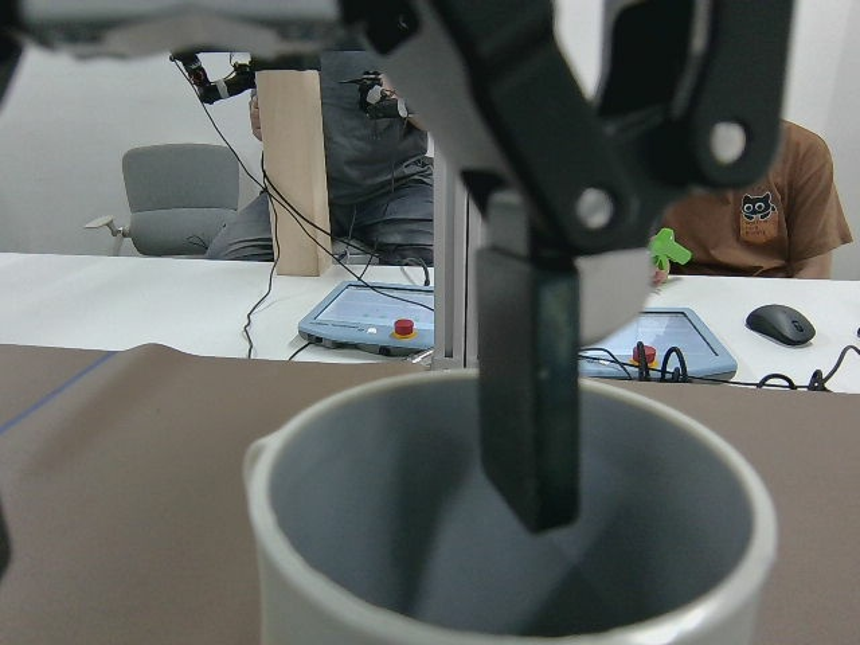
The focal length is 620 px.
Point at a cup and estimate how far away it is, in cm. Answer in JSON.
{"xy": [390, 543], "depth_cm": 13.8}
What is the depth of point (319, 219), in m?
1.272
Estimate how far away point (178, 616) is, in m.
0.359
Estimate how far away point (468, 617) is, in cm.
14.5
